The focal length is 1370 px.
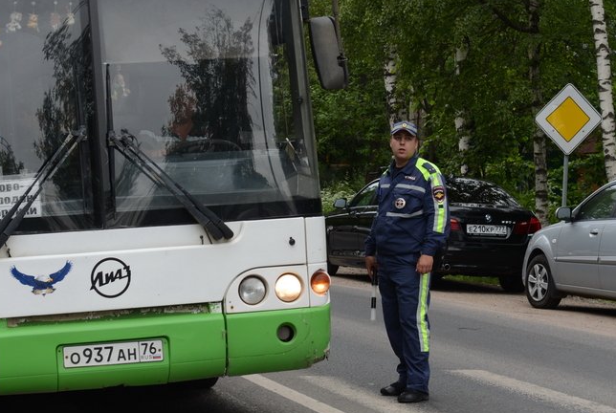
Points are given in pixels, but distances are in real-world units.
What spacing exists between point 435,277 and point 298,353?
41.2 ft

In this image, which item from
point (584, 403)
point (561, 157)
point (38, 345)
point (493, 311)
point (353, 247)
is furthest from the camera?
point (561, 157)

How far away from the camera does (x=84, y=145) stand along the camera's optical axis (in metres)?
7.01

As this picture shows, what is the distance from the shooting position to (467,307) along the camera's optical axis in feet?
52.8

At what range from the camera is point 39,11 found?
7.11m

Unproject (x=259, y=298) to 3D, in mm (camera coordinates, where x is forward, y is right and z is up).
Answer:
(7258, -255, -487)

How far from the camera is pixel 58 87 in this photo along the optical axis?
7.04 meters

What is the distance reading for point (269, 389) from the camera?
30.6ft

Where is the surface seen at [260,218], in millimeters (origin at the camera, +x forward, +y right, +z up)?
(7246, -250, -63)

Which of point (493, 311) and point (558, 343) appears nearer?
point (558, 343)

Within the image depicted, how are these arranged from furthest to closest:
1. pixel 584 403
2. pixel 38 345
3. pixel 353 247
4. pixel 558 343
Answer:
pixel 353 247, pixel 558 343, pixel 584 403, pixel 38 345

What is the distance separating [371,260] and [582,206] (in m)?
7.26

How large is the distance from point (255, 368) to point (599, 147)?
73.4 ft

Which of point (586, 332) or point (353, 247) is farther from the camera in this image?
point (353, 247)

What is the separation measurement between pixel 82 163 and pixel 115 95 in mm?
398

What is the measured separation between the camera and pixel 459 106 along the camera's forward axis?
79.8ft

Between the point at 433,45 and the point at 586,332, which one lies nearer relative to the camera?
the point at 586,332

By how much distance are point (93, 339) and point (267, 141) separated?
1.39 metres

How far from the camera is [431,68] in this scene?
2415cm

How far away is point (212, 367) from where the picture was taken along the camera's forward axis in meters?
7.12

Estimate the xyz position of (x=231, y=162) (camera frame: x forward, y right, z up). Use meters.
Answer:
(7.26, -0.40, 0.24)

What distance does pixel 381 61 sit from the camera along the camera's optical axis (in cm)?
2772

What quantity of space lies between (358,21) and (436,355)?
13.3 meters
